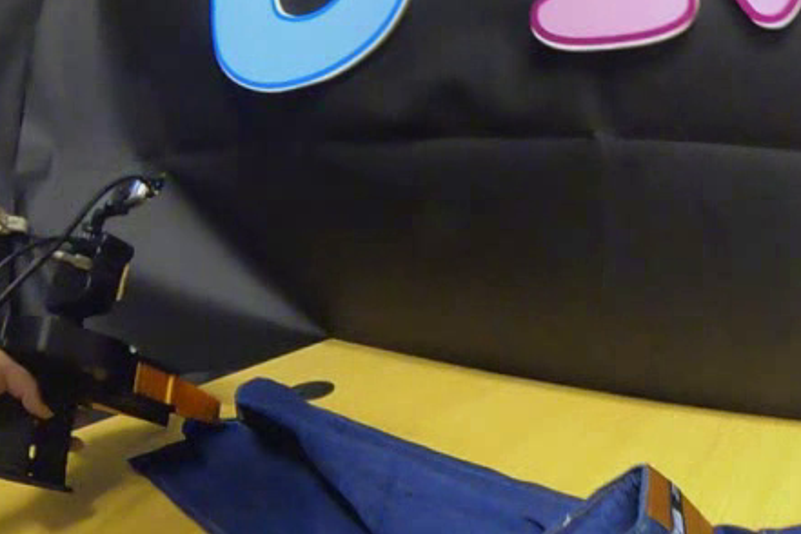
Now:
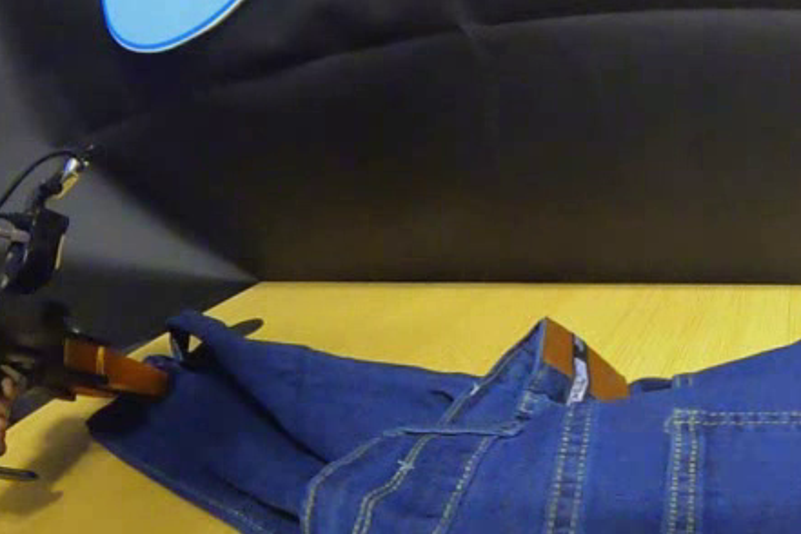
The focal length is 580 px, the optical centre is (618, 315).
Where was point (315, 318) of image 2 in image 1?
[389, 393]
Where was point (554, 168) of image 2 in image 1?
[664, 289]
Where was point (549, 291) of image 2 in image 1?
[635, 407]
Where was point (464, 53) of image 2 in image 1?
[591, 160]
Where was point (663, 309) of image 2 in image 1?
[749, 445]
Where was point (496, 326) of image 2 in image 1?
[581, 438]
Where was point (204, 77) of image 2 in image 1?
[312, 128]
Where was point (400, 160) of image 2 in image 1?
[505, 254]
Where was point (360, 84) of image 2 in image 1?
[477, 170]
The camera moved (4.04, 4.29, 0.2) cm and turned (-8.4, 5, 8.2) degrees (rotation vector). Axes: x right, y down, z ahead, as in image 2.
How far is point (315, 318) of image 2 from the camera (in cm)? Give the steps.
In image 1: (389, 393)
Lens distortion: too large to triangulate
Depth by eye ≈ 54.4 cm
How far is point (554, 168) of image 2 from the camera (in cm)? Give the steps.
In image 1: (664, 289)
Lens distortion: too large to triangulate
Depth by eye ≈ 45.4 cm
